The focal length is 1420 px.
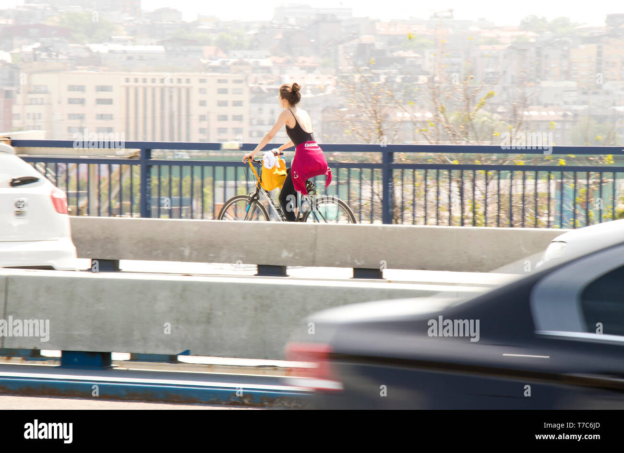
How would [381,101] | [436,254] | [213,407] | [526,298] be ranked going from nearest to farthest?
1. [526,298]
2. [213,407]
3. [436,254]
4. [381,101]

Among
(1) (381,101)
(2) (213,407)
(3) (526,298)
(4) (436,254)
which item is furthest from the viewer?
(1) (381,101)

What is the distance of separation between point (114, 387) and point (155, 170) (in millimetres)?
10012

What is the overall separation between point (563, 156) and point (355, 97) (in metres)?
14.0

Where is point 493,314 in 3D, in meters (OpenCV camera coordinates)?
(0.72, 0.35, 5.60)

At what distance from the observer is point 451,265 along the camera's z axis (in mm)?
15547

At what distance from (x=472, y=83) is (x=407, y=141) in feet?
21.0

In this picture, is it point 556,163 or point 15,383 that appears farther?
point 556,163

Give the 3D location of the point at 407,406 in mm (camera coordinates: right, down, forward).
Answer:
(377, 711, 5617)

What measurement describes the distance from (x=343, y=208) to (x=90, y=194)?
370 cm

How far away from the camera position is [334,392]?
19.5 ft

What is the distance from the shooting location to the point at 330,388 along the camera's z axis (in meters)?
5.97

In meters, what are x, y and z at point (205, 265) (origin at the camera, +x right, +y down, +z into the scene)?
(-1.54, 0.56, 20.50)

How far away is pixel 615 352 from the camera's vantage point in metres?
5.20

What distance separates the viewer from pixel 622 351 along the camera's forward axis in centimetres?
519

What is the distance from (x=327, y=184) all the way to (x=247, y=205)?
128 centimetres

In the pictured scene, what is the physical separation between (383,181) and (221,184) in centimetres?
266

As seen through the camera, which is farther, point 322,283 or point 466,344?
point 322,283

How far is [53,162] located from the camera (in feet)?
64.7

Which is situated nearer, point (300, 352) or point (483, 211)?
point (300, 352)

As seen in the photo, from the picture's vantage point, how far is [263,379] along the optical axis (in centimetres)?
980

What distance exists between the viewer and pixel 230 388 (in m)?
9.41

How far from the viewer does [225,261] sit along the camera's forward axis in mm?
16891
